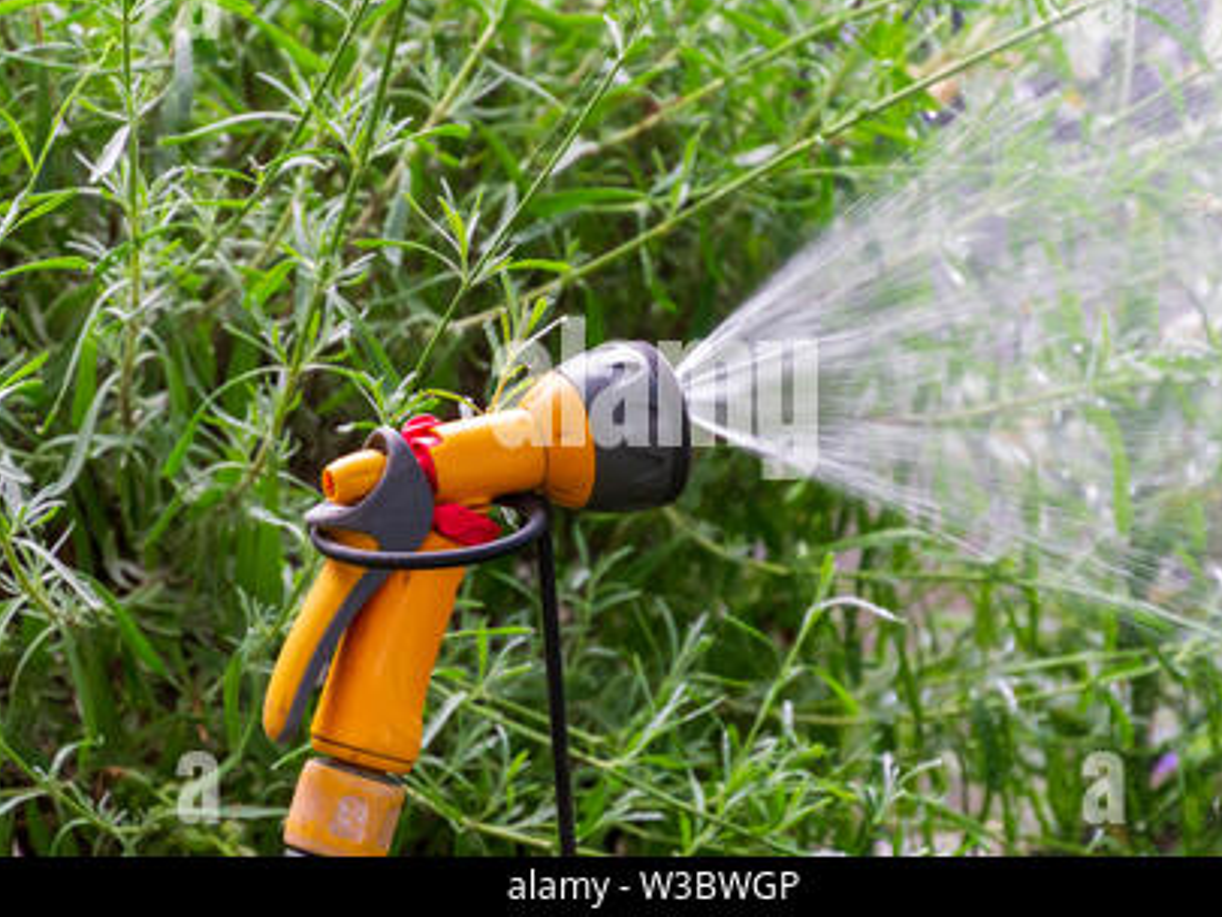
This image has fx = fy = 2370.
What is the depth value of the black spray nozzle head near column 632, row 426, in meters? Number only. 0.805
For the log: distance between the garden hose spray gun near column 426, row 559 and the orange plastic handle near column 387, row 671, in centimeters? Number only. 5.2
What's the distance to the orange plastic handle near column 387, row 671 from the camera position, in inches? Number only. 31.4
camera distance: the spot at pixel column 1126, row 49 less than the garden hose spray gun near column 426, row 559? No
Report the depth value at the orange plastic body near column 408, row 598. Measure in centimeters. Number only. 80.2
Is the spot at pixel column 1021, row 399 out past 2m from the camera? No
